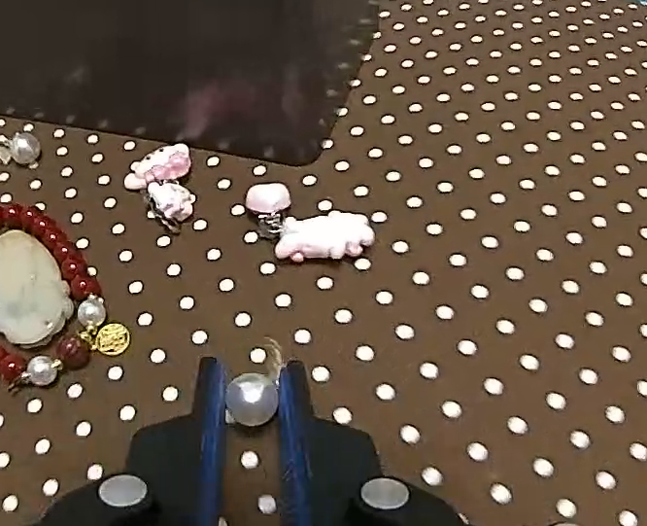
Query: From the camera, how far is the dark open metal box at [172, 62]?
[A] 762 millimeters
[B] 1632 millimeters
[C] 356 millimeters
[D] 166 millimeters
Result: [D]
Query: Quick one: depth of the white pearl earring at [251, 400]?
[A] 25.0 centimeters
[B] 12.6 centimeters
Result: [B]
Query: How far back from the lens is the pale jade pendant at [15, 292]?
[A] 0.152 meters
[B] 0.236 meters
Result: [A]
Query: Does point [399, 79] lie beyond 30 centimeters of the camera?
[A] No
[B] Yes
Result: [A]
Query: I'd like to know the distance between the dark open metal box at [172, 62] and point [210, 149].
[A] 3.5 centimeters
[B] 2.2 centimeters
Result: [A]
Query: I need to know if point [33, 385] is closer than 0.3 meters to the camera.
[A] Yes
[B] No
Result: [A]
